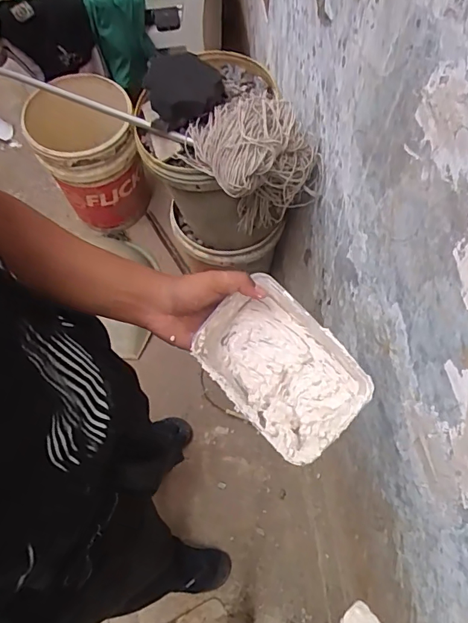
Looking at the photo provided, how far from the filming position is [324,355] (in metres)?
0.494

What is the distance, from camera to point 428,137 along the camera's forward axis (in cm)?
49.7

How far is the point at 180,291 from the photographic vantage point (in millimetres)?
472

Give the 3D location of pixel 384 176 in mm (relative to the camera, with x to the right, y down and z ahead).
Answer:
(202, -181, 629)

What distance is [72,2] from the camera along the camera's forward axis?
1.493 metres

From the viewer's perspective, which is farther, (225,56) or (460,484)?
(225,56)

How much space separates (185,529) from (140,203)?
1.108m

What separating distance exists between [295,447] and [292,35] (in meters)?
0.980

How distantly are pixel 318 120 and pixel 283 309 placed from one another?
1.840 ft

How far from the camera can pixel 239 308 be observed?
50.6 cm

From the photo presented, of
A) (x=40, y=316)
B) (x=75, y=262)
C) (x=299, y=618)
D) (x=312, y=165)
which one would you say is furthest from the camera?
(x=299, y=618)

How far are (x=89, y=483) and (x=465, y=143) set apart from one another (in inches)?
17.81

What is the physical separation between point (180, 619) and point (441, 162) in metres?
1.300

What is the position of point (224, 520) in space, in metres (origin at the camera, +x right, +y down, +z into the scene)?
(-0.027, 0.599, 1.349)

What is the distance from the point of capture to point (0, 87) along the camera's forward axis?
1857mm

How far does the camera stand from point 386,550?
0.790 metres

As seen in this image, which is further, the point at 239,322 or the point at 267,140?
the point at 267,140

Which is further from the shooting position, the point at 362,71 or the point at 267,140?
the point at 267,140

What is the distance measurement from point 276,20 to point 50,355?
1.162m

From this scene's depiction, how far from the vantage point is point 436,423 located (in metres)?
0.554

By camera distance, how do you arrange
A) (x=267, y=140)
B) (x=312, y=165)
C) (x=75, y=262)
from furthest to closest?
(x=312, y=165)
(x=267, y=140)
(x=75, y=262)

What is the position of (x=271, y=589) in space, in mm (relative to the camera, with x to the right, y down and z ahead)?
(102, 756, 1281)

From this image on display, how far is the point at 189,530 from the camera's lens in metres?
1.339
